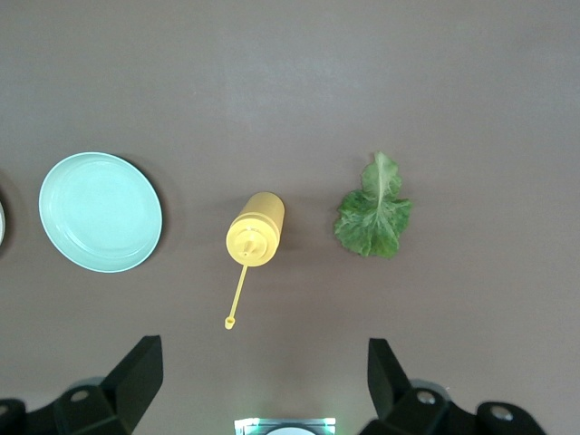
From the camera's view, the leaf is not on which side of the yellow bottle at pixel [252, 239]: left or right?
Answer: left
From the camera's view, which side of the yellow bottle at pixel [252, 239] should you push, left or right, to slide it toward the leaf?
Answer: left
